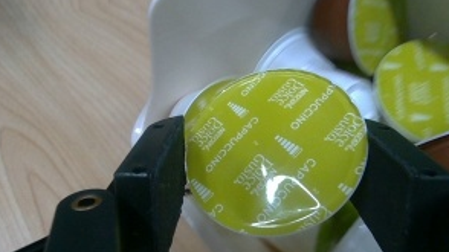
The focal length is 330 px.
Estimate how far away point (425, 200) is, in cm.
6.9
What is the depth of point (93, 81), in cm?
23.2
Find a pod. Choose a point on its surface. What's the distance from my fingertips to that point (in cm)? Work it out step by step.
Where the fingertips would meet: at (259, 147), depth ≈ 11.2 cm
Pod: at (277, 151), depth ≈ 8.6 cm
Ahead = object depth - fingertip depth = 8.6 - 11.2 = -2.6 cm
Right of the fingertips ≈ 0.3 cm
Down from the fingertips ≈ 0.0 cm
Straight-line distance = sqrt(ahead^2 + right^2 + down^2) = sqrt((-2.6)^2 + 0.3^2 + 0.0^2) = 2.6 cm
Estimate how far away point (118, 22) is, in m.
0.274
